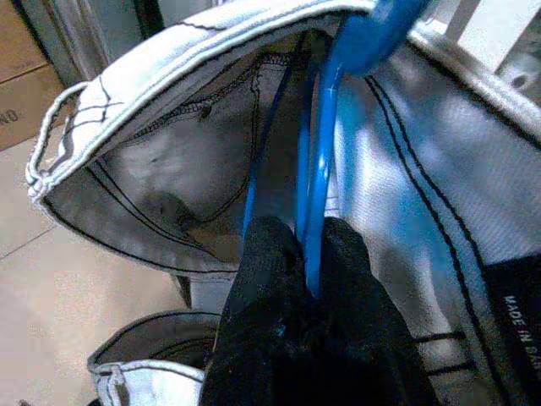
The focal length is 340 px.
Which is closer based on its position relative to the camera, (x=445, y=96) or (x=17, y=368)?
(x=445, y=96)

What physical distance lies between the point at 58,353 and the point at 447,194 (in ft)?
2.987

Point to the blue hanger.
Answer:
(317, 185)

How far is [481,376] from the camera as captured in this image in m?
0.095

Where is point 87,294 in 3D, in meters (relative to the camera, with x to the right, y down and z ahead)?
(-0.450, 0.222, 0.821)

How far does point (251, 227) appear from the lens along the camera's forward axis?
86 mm

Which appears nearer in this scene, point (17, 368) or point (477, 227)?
point (477, 227)

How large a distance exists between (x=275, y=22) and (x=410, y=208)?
69mm

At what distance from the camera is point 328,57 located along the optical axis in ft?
0.267

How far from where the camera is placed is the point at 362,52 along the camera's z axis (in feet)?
0.241

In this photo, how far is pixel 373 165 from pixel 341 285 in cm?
5.8

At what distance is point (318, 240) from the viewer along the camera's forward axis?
0.077 meters

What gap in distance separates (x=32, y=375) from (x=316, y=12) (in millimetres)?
940

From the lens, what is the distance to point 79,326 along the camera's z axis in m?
0.788

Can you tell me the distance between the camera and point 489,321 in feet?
0.302

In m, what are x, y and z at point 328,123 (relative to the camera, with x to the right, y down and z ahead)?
(0.013, -0.019, 0.081)

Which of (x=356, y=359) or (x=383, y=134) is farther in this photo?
(x=383, y=134)

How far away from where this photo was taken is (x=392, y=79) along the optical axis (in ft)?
0.314
